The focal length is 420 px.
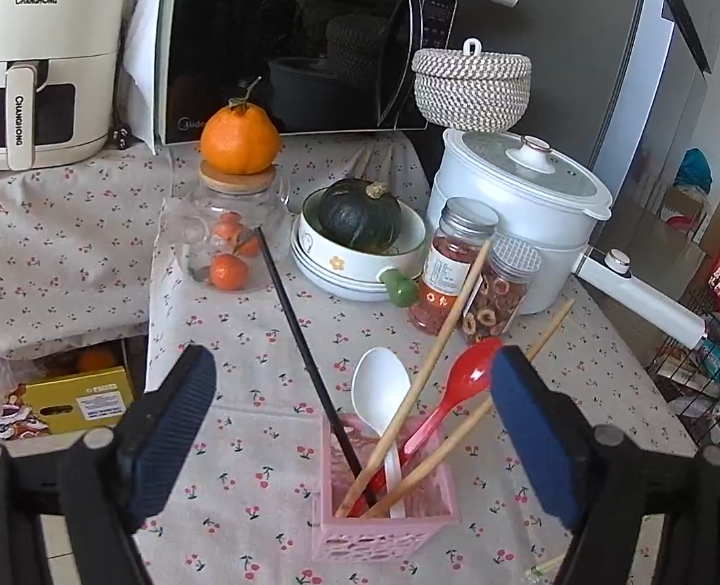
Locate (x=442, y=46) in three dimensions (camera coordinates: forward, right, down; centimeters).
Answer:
(58.5, 13.6, -39.3)

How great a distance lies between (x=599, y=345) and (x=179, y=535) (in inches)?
20.94

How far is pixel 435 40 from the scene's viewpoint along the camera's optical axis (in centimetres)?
57.0

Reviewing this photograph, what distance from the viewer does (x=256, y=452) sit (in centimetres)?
31.2

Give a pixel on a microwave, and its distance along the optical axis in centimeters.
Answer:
(295, 39), 44.9 centimeters

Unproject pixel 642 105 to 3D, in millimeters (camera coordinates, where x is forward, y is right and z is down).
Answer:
(519, 466, -287)

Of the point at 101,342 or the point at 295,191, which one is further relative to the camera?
the point at 295,191

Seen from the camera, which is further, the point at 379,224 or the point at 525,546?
the point at 379,224

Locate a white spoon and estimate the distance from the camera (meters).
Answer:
(382, 393), 0.244 meters

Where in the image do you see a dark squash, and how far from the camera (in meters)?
(360, 223), 0.450 meters

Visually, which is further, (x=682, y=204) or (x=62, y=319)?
(x=682, y=204)

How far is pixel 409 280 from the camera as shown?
0.422m

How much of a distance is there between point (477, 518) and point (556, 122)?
658 millimetres

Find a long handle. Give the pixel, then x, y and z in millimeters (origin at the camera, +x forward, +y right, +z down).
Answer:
[644, 299], at (434, 353, 20)

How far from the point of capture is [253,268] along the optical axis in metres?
0.487

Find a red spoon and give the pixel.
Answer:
(462, 379)

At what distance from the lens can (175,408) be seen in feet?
0.279

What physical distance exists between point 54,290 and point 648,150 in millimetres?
1018

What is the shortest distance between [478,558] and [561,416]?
26.9 centimetres

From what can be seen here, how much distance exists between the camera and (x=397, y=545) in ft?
0.773

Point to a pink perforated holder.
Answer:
[388,515]

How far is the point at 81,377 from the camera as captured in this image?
1.622ft

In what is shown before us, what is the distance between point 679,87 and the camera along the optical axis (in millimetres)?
603
